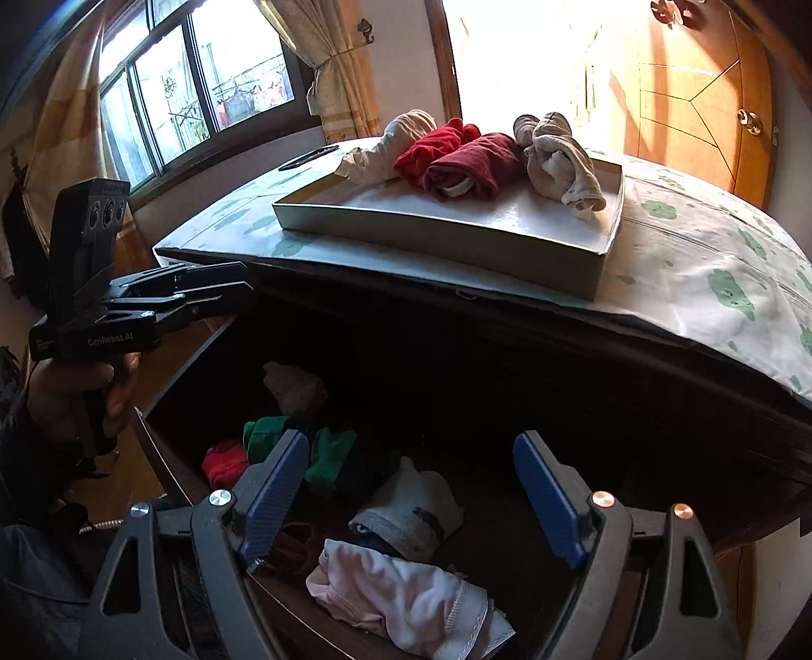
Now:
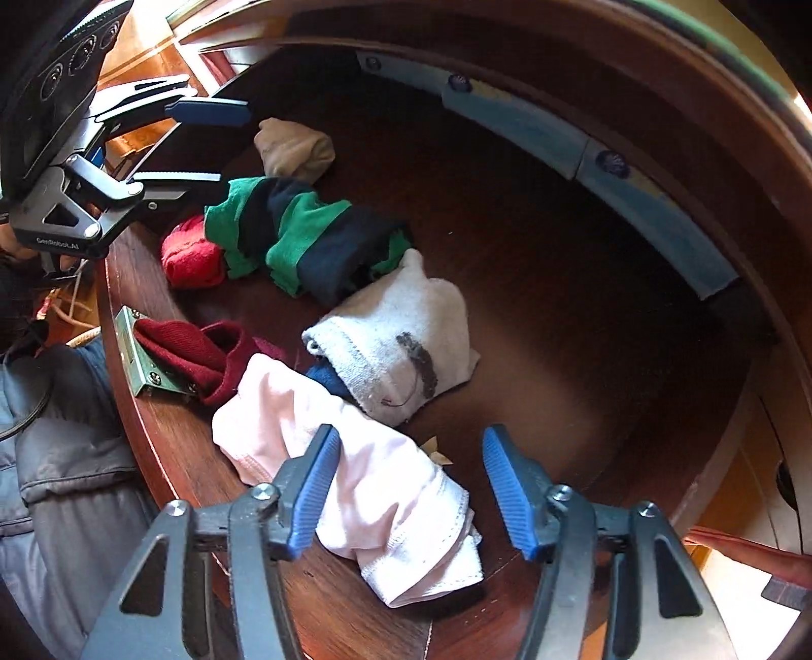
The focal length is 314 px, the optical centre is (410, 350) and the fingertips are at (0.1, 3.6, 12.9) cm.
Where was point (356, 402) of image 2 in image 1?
[399, 554]
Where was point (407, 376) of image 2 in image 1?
[425, 531]
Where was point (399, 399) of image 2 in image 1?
[424, 546]
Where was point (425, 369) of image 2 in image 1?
[435, 525]
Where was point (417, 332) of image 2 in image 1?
[424, 506]
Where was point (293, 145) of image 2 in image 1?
[300, 389]
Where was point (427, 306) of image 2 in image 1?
[424, 489]
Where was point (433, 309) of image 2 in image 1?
[429, 490]
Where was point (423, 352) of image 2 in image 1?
[431, 516]
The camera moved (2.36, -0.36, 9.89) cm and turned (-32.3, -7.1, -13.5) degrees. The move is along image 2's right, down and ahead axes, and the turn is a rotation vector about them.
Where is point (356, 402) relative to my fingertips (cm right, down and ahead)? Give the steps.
Match in image 1: (399, 554)
Lens distortion: too large to triangulate
Depth by eye ≈ 13.5 cm
Right of the camera = (x - centre x) * depth / focal length = (356 - 410) * 13.5 / 314 = -2.3 cm
Down from the camera = (y - centre y) * depth / focal length = (402 - 350) * 13.5 / 314 = 2.2 cm
From the fingertips = (right, down, depth) - fingertips = (-2.3, 2.2, 13.5) - (0.1, 3.6, 12.9) = (-2.4, -1.4, 0.6) cm
Between the fingers? maybe
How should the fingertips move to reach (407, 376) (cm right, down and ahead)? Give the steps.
Match in image 1: (425, 531)
Lens distortion: too large to triangulate
Depth by eye ≈ 13.7 cm
Right of the camera = (x - centre x) * depth / focal length = (407 - 410) * 13.7 / 314 = -0.1 cm
Down from the camera = (y - centre y) * depth / focal length = (376 - 350) * 13.7 / 314 = 1.1 cm
From the fingertips = (right, down, depth) - fingertips = (-0.1, 1.1, 13.7) - (0.1, 3.6, 12.9) = (-0.2, -2.5, 0.8) cm
Between the fingers? no
